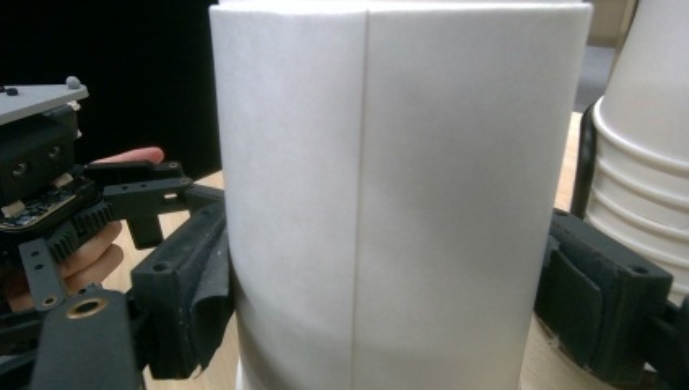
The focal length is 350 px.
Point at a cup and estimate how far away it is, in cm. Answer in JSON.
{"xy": [402, 195], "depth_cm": 5.1}
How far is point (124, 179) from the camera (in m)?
0.21
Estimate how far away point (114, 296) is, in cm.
6.2
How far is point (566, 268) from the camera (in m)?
0.07
